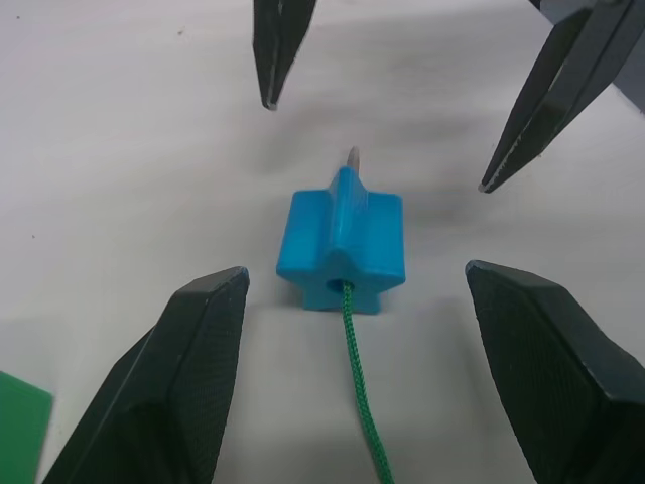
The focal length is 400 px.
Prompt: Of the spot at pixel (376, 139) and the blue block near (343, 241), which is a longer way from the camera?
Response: spot at pixel (376, 139)

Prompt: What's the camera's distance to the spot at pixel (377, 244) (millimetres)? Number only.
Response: 103

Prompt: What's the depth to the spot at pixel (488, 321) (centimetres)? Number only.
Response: 9.5

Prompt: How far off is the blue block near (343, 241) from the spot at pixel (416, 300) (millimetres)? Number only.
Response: 35

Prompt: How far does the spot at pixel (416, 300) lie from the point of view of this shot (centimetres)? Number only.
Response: 11.5

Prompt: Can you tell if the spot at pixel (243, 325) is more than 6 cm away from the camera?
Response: yes

